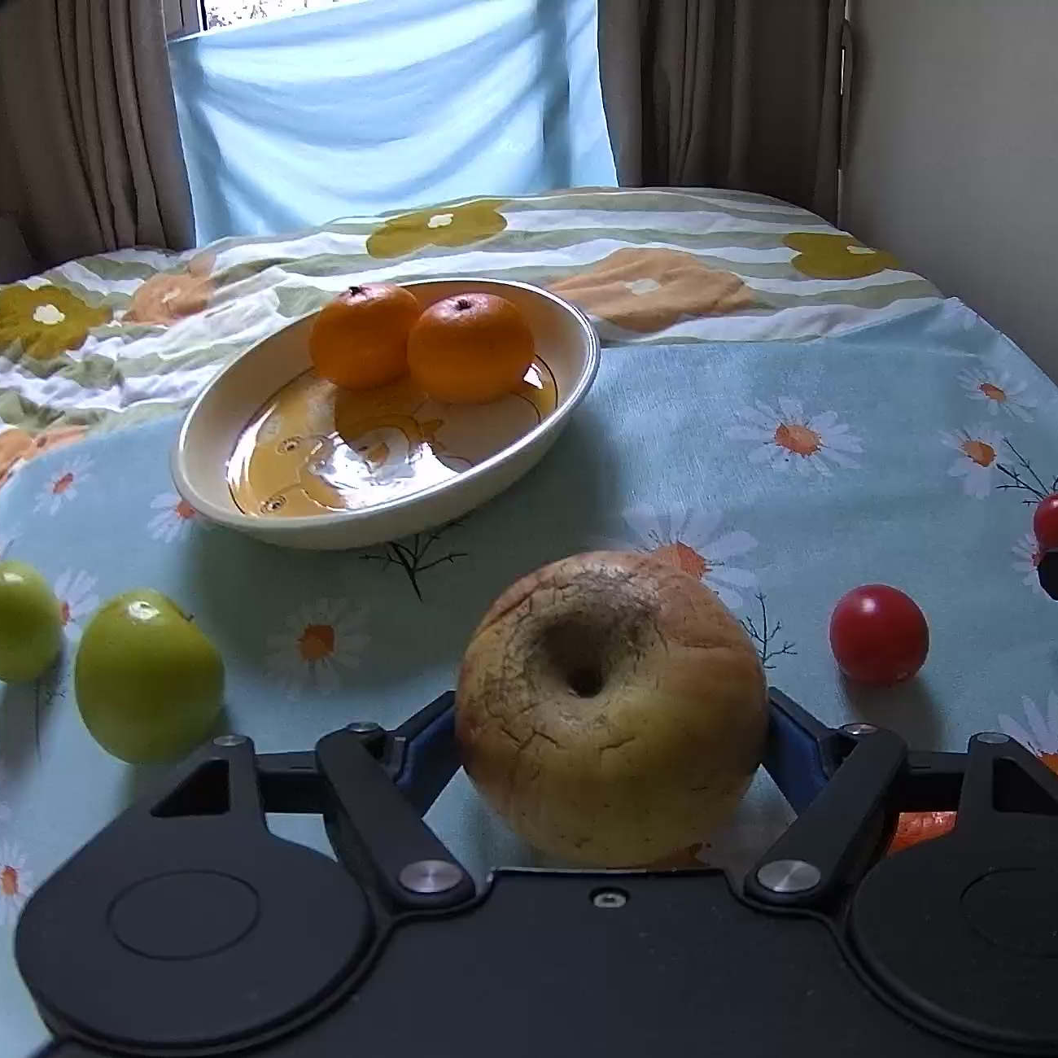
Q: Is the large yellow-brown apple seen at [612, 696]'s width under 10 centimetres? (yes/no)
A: yes
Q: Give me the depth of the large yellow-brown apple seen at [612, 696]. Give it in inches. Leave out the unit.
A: 4.4
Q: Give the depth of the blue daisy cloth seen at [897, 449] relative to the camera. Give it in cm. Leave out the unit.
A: 25.8
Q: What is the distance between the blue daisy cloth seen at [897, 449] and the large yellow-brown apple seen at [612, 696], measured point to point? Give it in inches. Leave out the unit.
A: 8.4
